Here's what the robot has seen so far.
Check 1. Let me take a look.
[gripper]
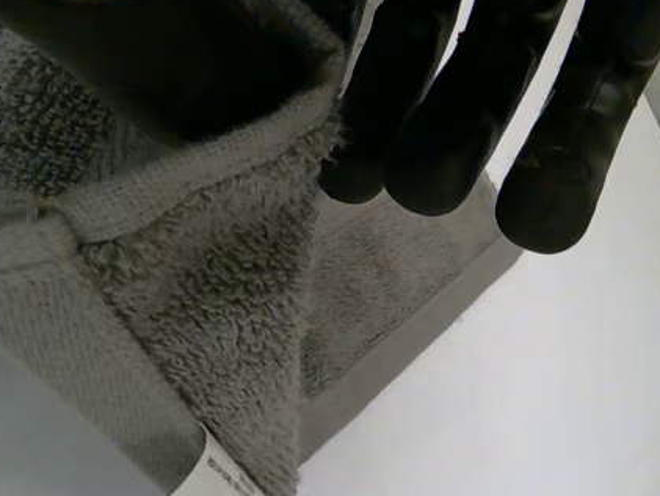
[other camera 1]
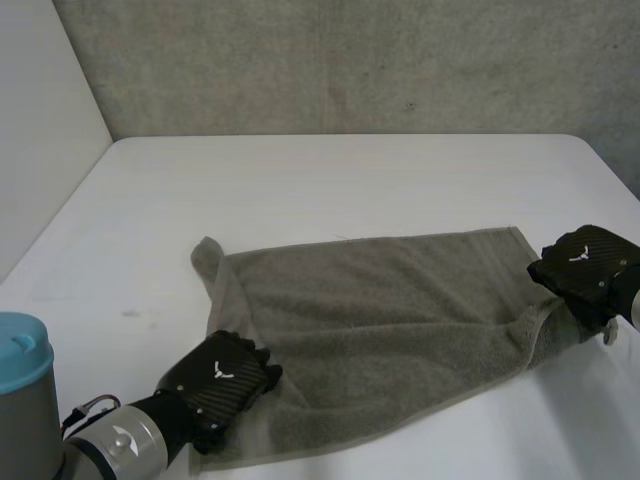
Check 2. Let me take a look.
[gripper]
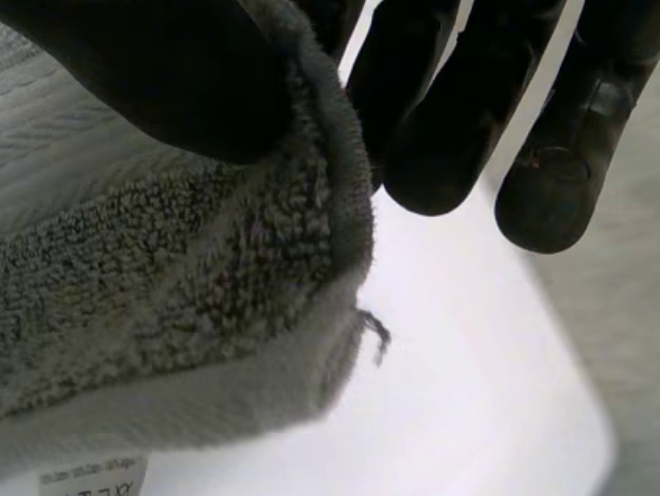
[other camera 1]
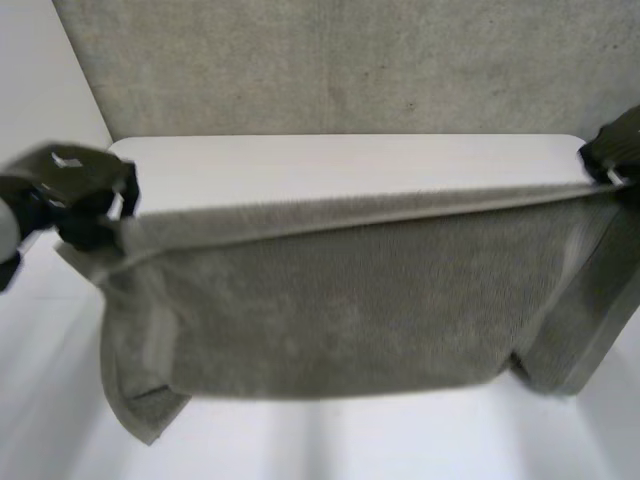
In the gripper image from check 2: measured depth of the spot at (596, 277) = 69 cm.
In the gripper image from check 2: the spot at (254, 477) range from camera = 37 cm.
